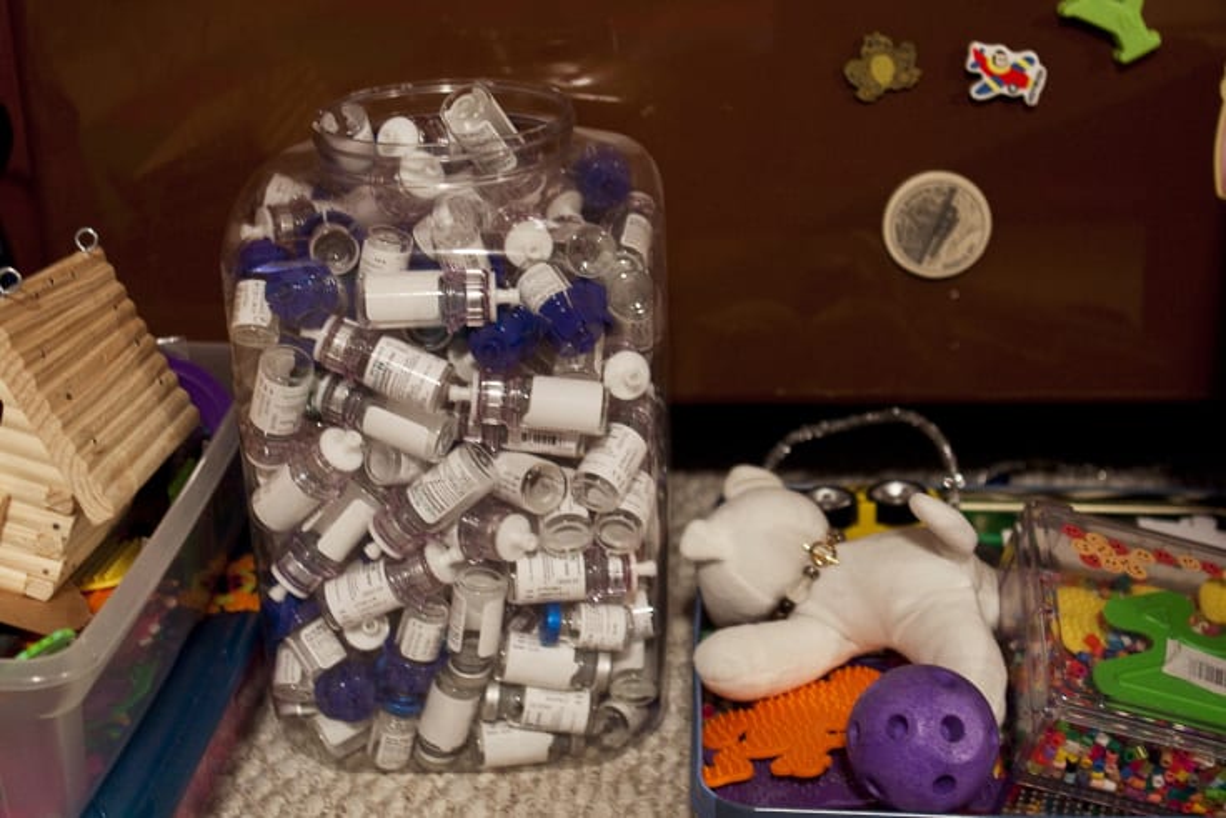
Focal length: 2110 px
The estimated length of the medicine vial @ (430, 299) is 6.0 centimeters.
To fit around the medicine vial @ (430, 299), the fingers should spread 2.1 centimeters.
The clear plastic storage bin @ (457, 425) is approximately 16.3 centimeters in width.
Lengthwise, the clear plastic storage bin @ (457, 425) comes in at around 26.5 centimeters.
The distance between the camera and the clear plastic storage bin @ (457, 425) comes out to 80.5 centimeters.
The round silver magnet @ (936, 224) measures 4.7 centimeters across.
